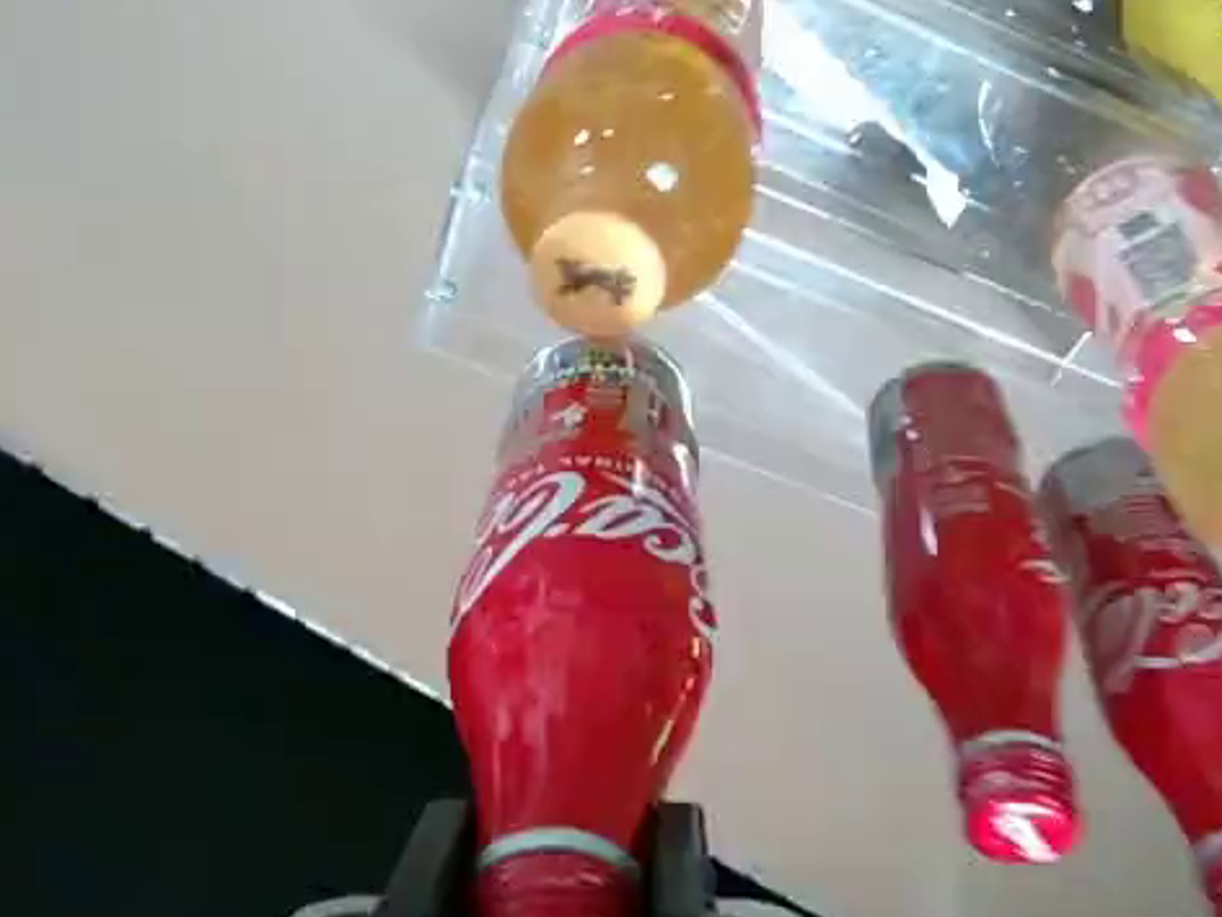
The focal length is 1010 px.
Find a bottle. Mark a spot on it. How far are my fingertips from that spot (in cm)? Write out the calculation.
Where the fingertips would meet: pixel (567, 853), depth ≈ 15.6 cm
Bottle: pixel (635, 130), depth ≈ 23.3 cm
Ahead = object depth - fingertip depth = 23.3 - 15.6 = 7.7 cm
Right of the fingertips ≈ 1.2 cm
Down from the fingertips ≈ -14.3 cm
Total distance = √(ahead² + right² + down²) = √(7.7² + 1.2² + (-14.3)²) = 16.3 cm
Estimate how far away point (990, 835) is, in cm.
24.6
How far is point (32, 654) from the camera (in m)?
0.61
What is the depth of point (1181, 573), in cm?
32.1
